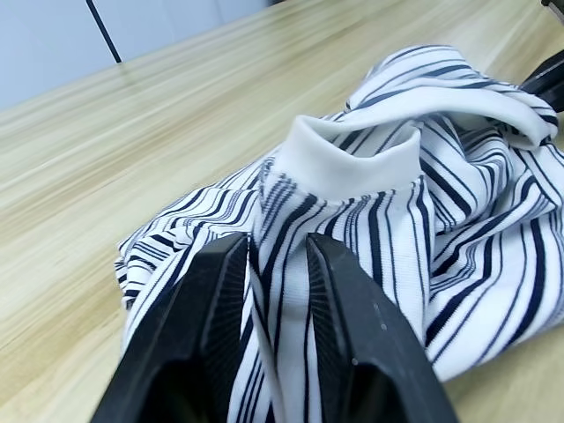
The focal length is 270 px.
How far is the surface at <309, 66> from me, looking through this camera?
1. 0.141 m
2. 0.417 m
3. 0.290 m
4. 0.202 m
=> 2. 0.417 m
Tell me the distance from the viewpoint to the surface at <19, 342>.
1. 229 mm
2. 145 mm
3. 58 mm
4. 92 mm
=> 2. 145 mm
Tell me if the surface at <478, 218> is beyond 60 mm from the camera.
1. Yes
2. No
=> 1. Yes
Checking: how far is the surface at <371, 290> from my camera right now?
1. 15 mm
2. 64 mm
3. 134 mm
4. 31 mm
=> 2. 64 mm
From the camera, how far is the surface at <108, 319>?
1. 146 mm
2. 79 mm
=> 1. 146 mm
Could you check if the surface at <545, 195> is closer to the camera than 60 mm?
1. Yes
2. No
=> 2. No
